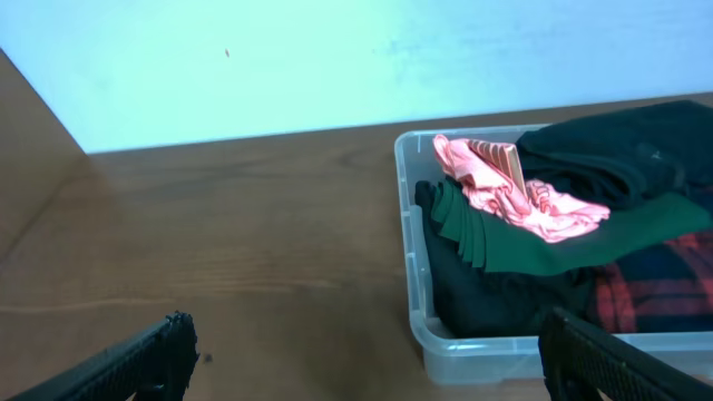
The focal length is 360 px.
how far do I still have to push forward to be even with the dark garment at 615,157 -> ~24.7 cm.
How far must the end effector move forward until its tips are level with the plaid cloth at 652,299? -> ~15.3 cm.
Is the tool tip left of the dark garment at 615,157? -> Yes.
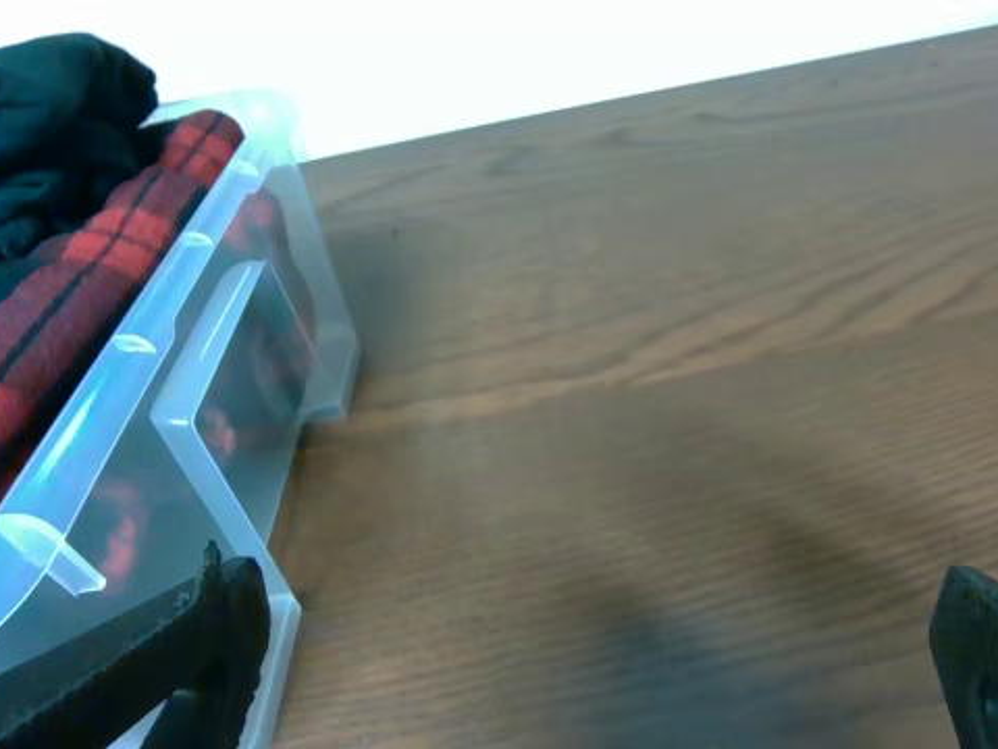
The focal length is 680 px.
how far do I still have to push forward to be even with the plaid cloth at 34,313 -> ~11.6 cm.
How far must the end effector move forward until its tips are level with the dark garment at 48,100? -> ~19.0 cm.
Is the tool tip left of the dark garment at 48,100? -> No.
